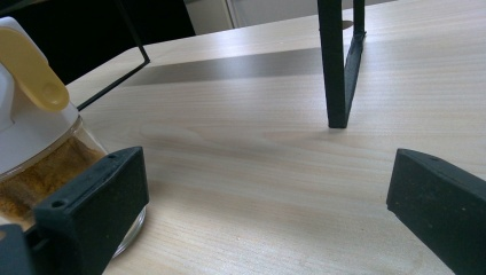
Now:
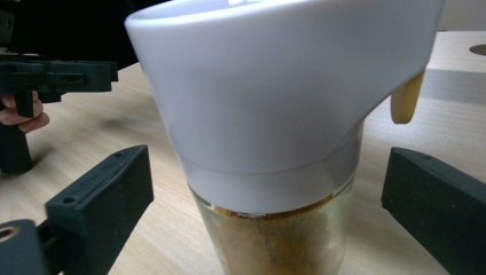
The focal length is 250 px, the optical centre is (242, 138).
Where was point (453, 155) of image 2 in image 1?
[260, 116]
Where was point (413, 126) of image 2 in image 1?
[244, 101]
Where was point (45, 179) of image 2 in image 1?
out of view
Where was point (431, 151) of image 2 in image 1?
[247, 117]
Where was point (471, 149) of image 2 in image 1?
[274, 109]
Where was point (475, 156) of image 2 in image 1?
[273, 113]
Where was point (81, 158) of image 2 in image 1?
out of view
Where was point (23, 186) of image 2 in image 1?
out of view
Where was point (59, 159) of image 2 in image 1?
out of view
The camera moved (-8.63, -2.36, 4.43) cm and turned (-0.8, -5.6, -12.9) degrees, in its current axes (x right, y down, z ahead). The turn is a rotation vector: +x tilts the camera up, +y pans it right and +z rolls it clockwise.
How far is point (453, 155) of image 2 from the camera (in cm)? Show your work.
In image 1: (260, 116)
Lens distortion: small
Without the rotation = (260, 116) rotated by (0.8, 5.6, 12.9) degrees = (290, 120)
Parallax in x = 290 - 453 = -163 px
Pixels from centre = 290 - 242 = 48 px
Depth = (focal length * move right - pixels from centre * move ahead) / parallax = (250 * (-8.63) - 48 * 4.43) / (-163) = (-2157.5 - 212.64) / (-163) = -2370.14 / (-163) = 14.5 cm
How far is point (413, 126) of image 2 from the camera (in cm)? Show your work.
In image 1: (244, 101)
Lens distortion: small
Without the rotation = (244, 101) rotated by (0.8, 5.6, 12.9) degrees = (277, 101)
Parallax in x = 277 - 413 = -136 px
Pixels from centre = 277 - 242 = 35 px
Depth = (focal length * move right - pixels from centre * move ahead) / parallax = (250 * (-8.63) - 35 * 4.43) / (-136) = (-2157.5 - 155.05) / (-136) = -2312.55 / (-136) = 17.0 cm
